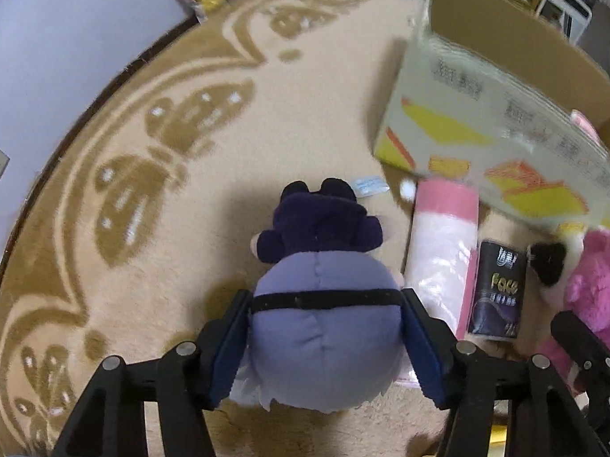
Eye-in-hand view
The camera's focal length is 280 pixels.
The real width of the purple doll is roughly 2.2 inches.
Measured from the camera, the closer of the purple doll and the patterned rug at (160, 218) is the purple doll.
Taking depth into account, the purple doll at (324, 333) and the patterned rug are 5.8 inches apart.
